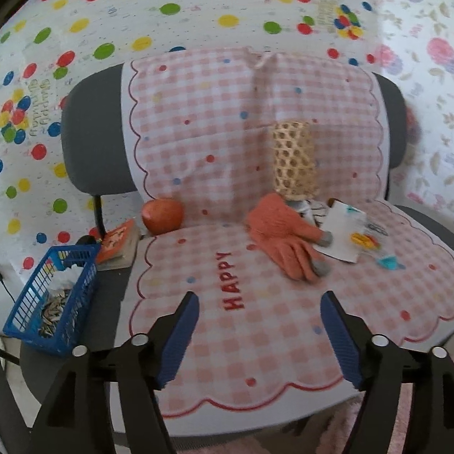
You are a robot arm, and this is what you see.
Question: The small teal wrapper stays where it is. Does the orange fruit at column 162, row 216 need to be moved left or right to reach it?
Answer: right

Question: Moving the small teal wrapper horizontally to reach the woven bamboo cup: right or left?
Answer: left

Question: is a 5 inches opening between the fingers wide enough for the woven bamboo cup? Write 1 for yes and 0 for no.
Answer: 1

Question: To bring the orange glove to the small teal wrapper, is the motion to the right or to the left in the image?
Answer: right

